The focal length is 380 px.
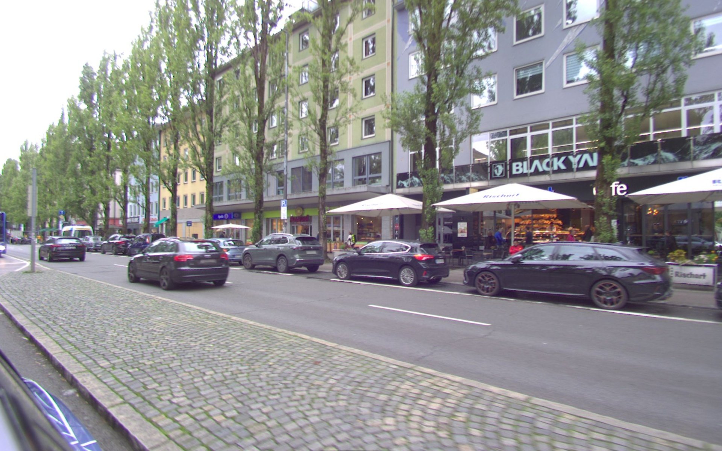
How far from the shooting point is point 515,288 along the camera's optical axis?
9.33 metres

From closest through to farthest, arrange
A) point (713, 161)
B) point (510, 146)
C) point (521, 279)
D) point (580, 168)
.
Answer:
point (521, 279) < point (713, 161) < point (580, 168) < point (510, 146)

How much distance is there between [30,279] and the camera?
1185 centimetres

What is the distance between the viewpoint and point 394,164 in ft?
83.4

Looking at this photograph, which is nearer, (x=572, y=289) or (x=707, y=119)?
(x=572, y=289)

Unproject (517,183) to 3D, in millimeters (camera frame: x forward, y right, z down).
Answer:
(15959, 6881, -1665)

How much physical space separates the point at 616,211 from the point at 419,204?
8.81 metres

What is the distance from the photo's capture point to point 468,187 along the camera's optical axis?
20417mm

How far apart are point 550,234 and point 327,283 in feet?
49.1

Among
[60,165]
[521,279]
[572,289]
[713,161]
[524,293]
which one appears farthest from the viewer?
[60,165]

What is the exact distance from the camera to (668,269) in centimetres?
759

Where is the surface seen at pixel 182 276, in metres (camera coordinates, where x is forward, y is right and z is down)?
(9.56, -4.39, 1.30)

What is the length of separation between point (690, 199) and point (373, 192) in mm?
15630

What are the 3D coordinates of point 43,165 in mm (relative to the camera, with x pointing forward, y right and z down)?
(70883, -58894, -10820)

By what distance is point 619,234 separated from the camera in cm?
1224

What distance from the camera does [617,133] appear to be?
11997mm

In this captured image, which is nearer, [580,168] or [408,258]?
[408,258]

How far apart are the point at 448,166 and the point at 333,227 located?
13941 millimetres

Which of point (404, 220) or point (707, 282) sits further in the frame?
point (404, 220)

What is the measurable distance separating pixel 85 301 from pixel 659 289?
11.6m

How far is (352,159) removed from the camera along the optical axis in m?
27.9

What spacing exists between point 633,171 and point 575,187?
8.95ft

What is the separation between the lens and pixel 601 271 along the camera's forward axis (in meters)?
8.20
